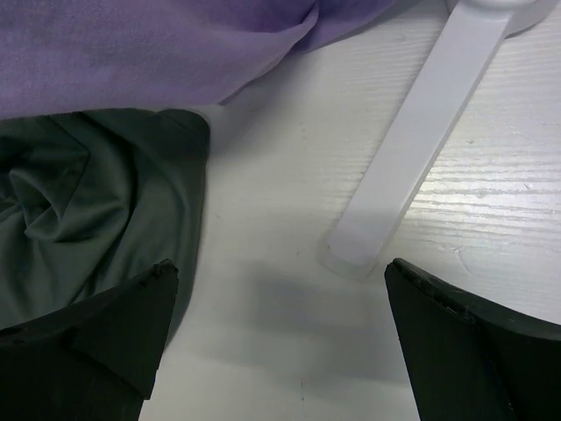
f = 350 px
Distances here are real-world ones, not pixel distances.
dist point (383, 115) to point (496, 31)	2.7 inches
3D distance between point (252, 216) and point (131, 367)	5.6 inches
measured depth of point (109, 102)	5.1 inches
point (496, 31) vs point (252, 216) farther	point (252, 216)
